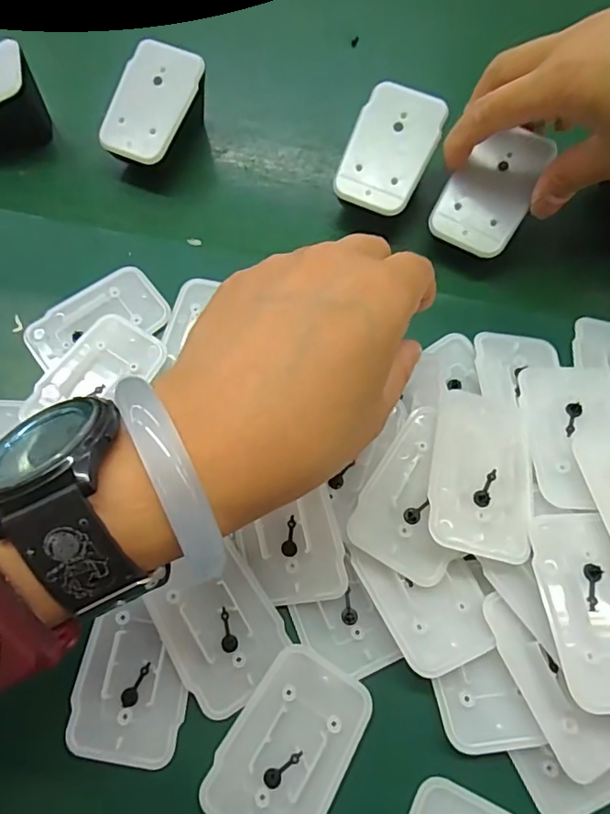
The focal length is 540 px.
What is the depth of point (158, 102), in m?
0.30
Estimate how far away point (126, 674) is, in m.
0.22
